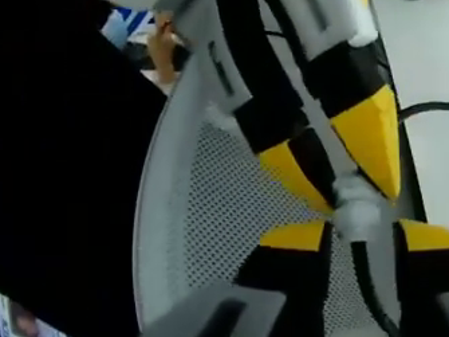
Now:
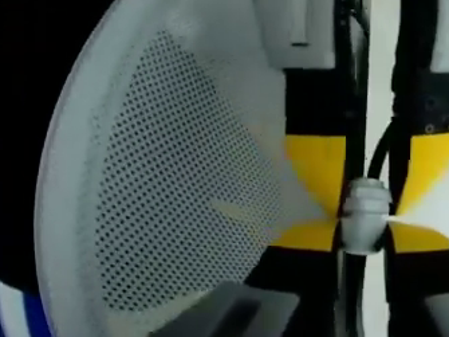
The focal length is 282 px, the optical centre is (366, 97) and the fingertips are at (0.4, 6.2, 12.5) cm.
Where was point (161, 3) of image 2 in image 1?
[198, 103]
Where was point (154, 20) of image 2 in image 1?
[197, 119]
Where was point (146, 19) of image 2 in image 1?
[190, 119]
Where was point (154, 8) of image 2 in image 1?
[194, 109]
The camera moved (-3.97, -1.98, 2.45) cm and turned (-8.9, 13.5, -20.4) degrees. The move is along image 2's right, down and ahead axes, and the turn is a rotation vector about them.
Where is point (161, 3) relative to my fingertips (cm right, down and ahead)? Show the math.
Same point in image 1: (198, 103)
Lens distortion: too large to triangulate
Depth by eye ≈ 14.2 cm
Right of the camera ≈ -13.5 cm
Down from the camera ≈ -6.2 cm
From the fingertips = (right, down, depth) - fingertips = (-13.5, -6.2, 14.2) - (0.4, 6.2, 12.5) = (-13.9, -12.4, 1.7) cm
Would closing now pinch that exact spot? no
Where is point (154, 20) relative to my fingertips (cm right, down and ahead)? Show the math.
Same point in image 1: (197, 119)
Lens distortion: too large to triangulate
Depth by eye ≈ 13.9 cm
Right of the camera ≈ -13.6 cm
Down from the camera ≈ -5.0 cm
From the fingertips = (right, down, depth) - fingertips = (-13.6, -5.0, 13.9) - (0.4, 6.2, 12.5) = (-14.0, -11.2, 1.4) cm
Would closing now pinch that exact spot? no
